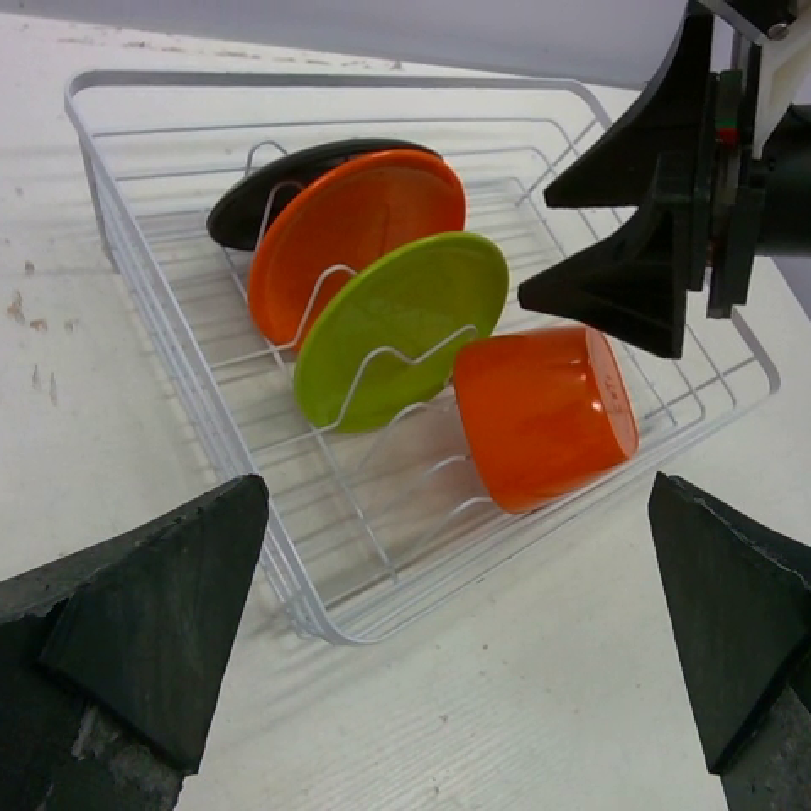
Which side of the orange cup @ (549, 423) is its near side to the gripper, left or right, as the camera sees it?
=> left
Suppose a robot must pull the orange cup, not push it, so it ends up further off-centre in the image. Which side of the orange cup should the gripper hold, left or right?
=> right
